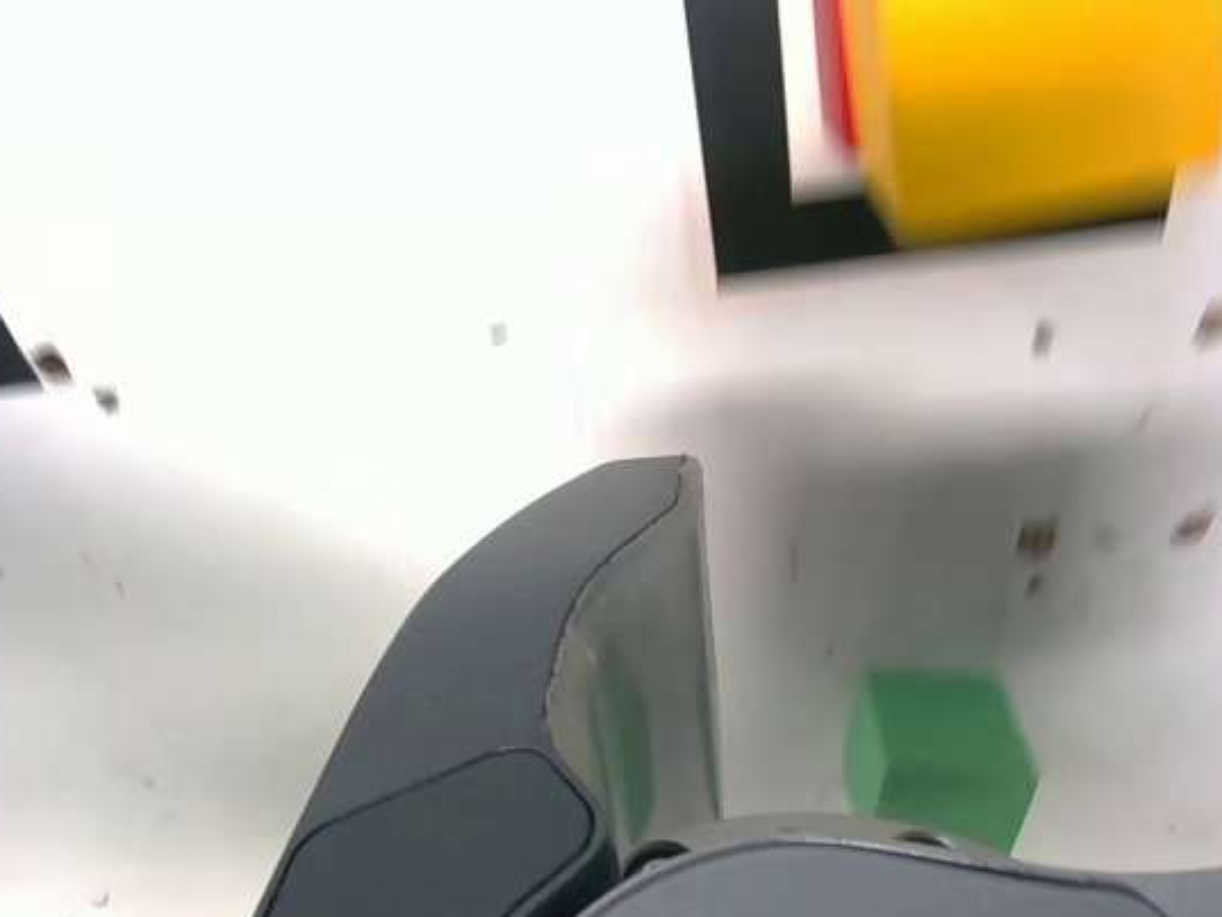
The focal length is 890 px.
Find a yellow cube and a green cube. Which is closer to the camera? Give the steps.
Yellow cube: at (1038, 103), depth ≈ 10.6 cm
Green cube: at (945, 758), depth ≈ 23.2 cm
Compare the depths: 10.6 < 23.2
Closer to the camera: yellow cube
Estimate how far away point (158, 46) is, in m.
0.178
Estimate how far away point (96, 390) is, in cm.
21.8
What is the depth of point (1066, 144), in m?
0.109
